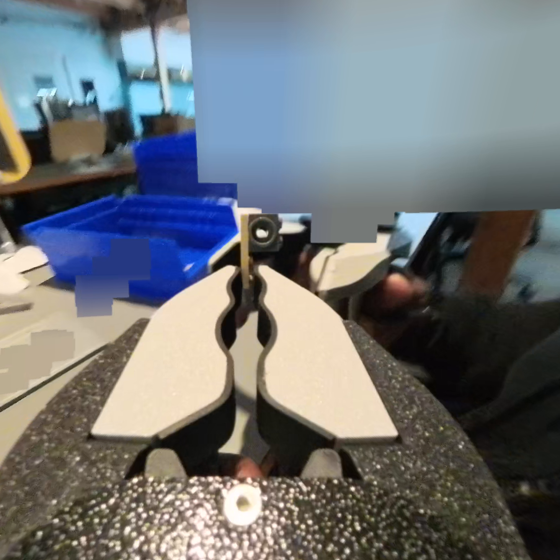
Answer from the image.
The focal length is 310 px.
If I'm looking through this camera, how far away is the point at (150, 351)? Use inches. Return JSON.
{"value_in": 3}

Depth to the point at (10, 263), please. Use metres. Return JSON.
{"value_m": 0.57}

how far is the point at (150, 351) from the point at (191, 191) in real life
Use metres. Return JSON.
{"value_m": 0.77}

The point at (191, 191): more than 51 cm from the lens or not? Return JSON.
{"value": true}

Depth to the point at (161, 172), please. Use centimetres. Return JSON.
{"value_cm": 78}

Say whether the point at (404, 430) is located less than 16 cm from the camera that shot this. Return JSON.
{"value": true}

